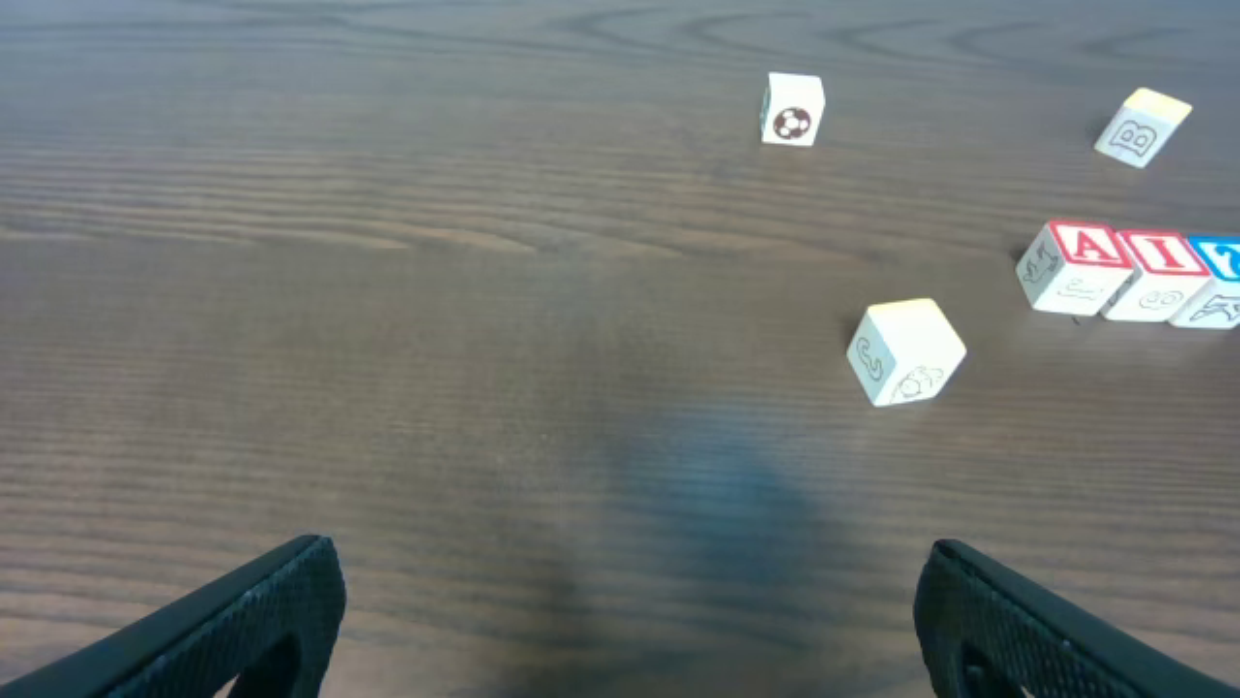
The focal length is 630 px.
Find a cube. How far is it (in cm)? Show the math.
Location: (1070, 266)
Edge pixels: (1070, 312), (1079, 224)
Apparent size = √((1079 − 1070)² + (312 − 224)²) = 88 px
True size ≈ 4.1 cm
Depth = focal length × true size ÷ apparent size = 630 × 4.1 ÷ 88 = 29.4 cm
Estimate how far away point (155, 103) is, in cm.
38.4
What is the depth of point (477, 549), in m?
0.217
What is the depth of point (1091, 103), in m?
0.419
